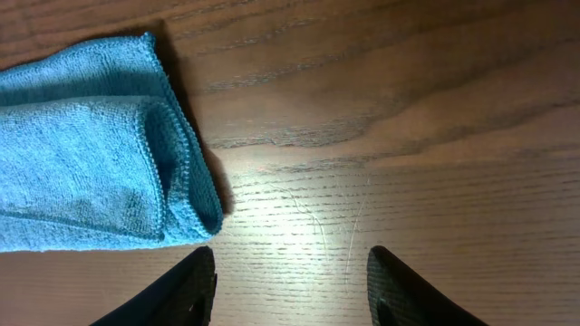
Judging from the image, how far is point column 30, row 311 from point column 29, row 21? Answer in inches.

roughly 10.0 in

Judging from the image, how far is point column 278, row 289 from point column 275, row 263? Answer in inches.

roughly 0.8 in

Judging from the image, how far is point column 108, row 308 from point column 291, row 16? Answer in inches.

roughly 10.3 in

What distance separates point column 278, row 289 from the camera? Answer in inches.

About 7.6 in from the camera.

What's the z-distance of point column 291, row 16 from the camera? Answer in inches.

Looks like 5.1 in.

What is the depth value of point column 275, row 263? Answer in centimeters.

Somewhere near 18.5 cm.

